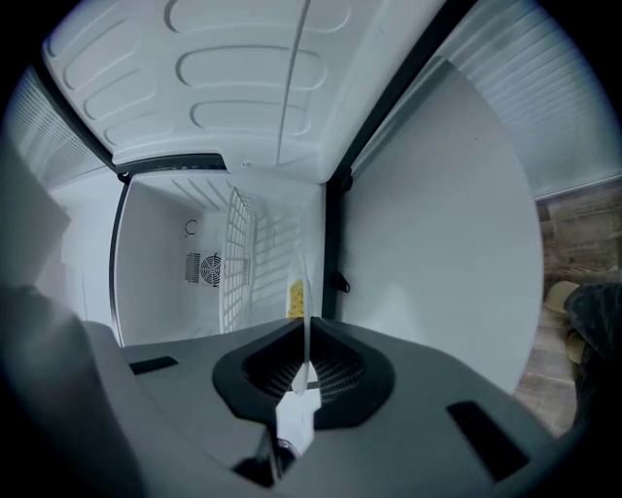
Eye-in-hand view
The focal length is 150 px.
which of the spot at x=392, y=205 and the plate at x=305, y=320 does the camera see from farther away
That's the spot at x=392, y=205.

Is the spot at x=276, y=170 less than 400 mm out from the lens? Reply YES or NO.
YES.

Tell me how far into the scene the spot at x=288, y=261 sits, measured from the camera. [mm]
About 438 mm from the camera.

What's the z-distance of the spot at x=211, y=215 from the camera? [mm]
About 390 mm.

Which one is closer to the lens, the spot at x=308, y=170 or the spot at x=235, y=289, in this image?
Going with the spot at x=308, y=170.

How far is the spot at x=211, y=215 to the plate at x=305, y=320? [mm]
roughly 444 mm

What's the depth of the spot at x=175, y=268 in this frame? [mm]
I'd estimate 339 mm.

